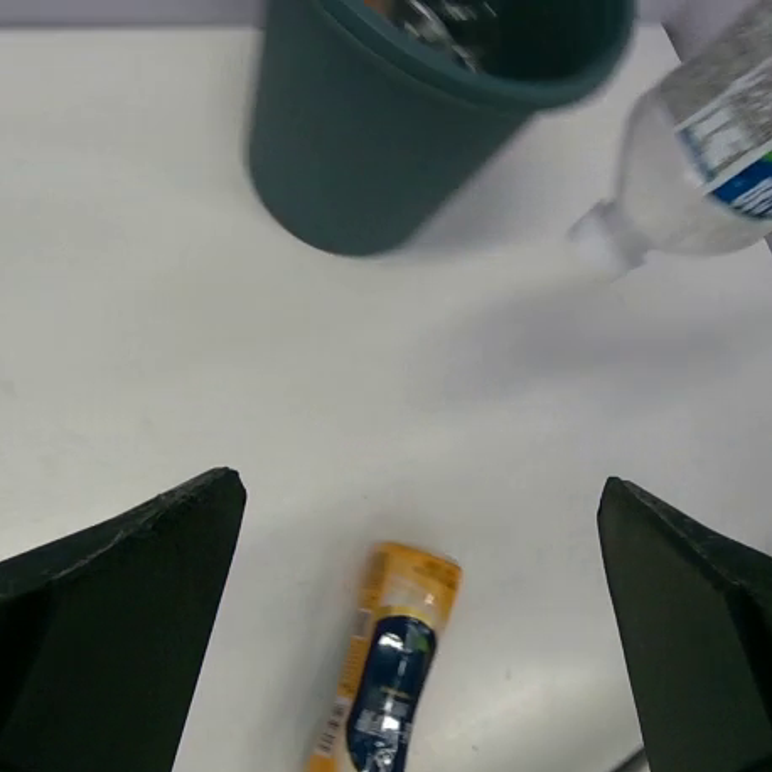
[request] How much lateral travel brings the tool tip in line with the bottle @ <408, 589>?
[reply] Left 1.9 cm
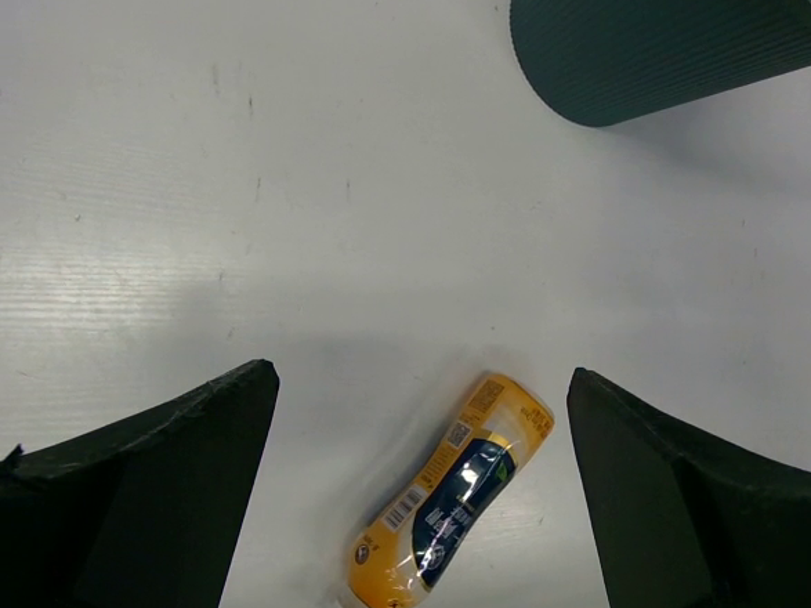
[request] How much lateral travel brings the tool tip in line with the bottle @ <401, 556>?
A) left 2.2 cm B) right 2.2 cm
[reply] A)
